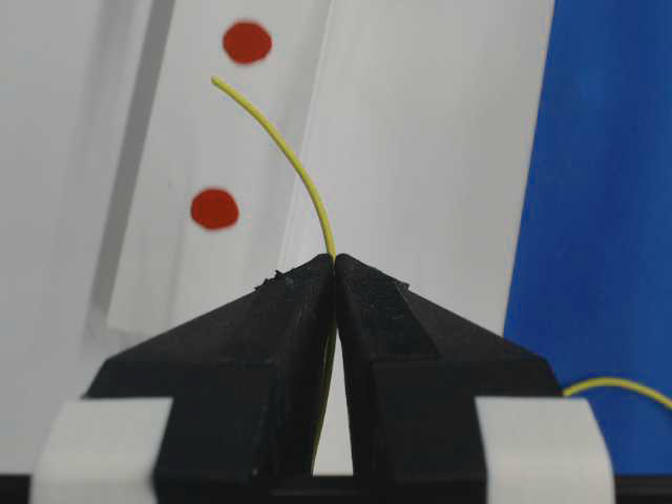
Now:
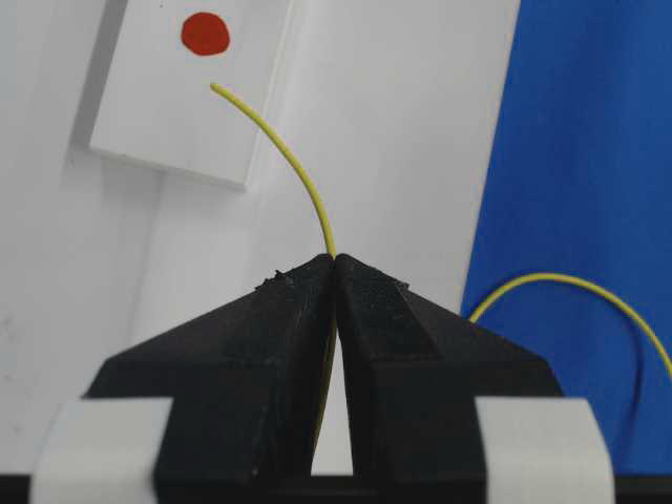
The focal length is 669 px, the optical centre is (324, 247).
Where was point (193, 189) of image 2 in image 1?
hidden
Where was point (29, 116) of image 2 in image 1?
[47, 289]
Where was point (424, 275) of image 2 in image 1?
hidden
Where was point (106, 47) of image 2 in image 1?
[118, 215]
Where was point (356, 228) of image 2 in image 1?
hidden
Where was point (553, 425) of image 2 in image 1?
on the gripper
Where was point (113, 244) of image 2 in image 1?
hidden
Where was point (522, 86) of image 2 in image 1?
[540, 222]
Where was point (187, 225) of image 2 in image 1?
hidden
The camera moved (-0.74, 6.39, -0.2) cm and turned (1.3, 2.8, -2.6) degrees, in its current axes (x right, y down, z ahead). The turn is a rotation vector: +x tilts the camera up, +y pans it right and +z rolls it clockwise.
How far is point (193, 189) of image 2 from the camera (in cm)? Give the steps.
In image 1: hidden, so can't triangulate
Estimated depth ~ 24.6 cm
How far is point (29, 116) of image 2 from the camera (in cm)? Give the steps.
In image 1: (47, 289)
Lens distortion: small
With the camera's turn undone = (47, 289) rotated by (-1.3, -2.8, 2.6) degrees = (5, 292)
Parallax in y = 292 - 116 = 176 px
Pixels from centre = 292 - 247 = 45 px
Depth = (focal length * move down - pixels from centre * move ahead) / parallax = (669 * 6.39 - 45 * (-0.2)) / 176 = (4274.91 - (-9)) / 176 = 4283.91 / 176 = 24.3 cm
